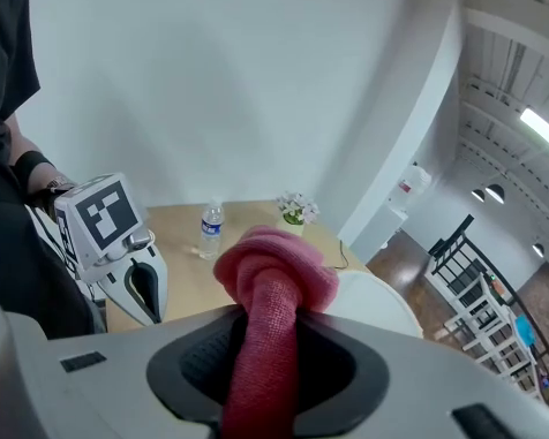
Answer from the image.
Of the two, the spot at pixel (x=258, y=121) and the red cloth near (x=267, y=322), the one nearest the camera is the red cloth near (x=267, y=322).
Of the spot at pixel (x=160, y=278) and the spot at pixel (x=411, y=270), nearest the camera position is the spot at pixel (x=160, y=278).
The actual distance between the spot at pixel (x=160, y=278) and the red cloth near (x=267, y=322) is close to 202 mm.
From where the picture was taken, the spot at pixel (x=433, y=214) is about 3781 mm away.
